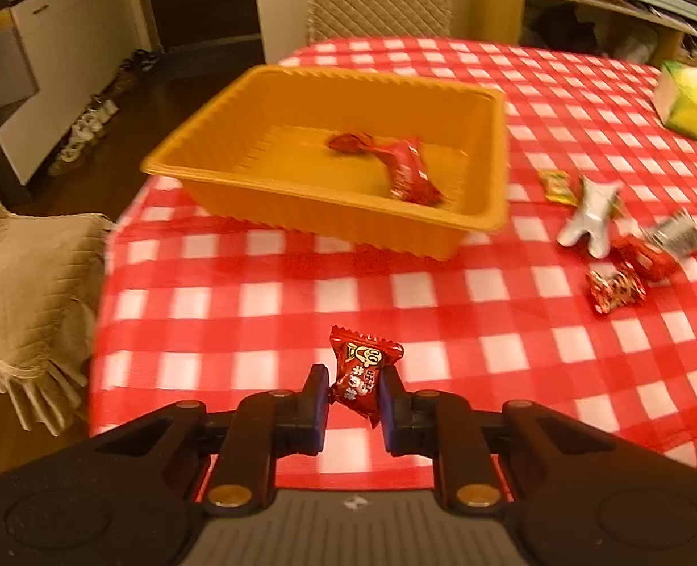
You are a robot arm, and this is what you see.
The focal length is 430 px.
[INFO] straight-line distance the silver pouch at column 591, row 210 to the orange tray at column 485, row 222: 147 mm
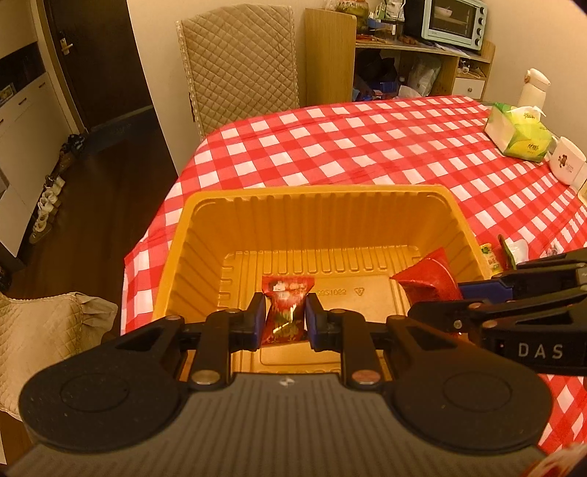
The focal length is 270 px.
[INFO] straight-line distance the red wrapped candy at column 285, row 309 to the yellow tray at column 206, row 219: 151 mm
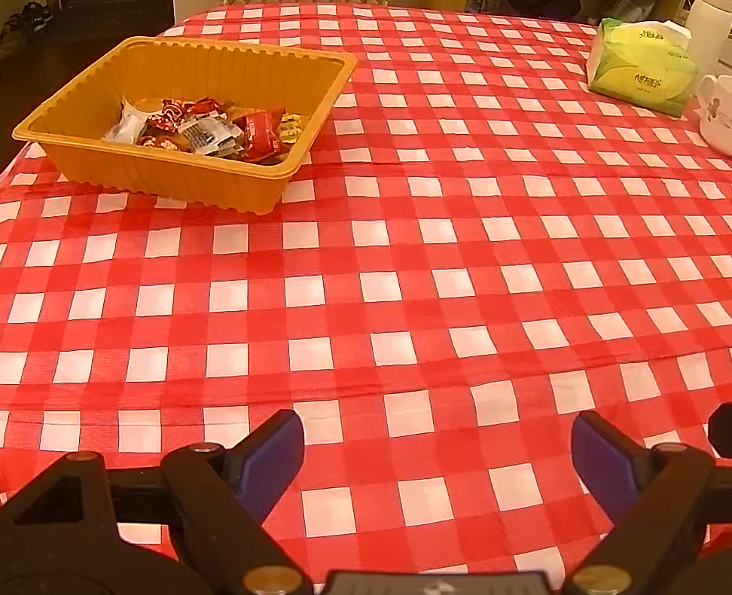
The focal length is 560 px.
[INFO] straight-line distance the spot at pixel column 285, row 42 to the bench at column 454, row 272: 438 mm
